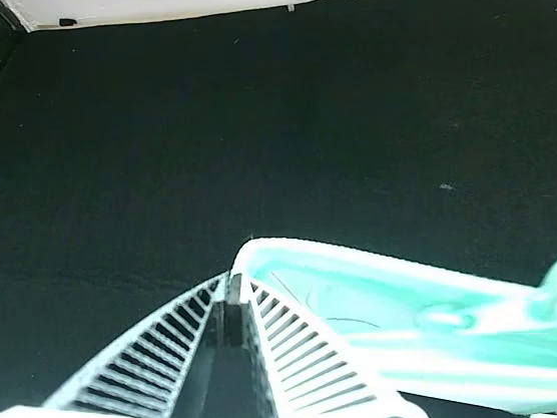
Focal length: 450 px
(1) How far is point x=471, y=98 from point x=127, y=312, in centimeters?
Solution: ~35.4 centimeters
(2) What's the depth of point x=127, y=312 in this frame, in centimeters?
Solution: It's roughly 38.9 centimeters from the lens.
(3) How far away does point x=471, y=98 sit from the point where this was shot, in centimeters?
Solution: Estimated at 40.6 centimeters.
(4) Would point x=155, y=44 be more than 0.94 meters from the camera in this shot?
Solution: No.
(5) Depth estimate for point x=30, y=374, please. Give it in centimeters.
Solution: Approximately 38.3 centimeters.
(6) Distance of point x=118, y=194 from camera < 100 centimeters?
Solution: Yes.
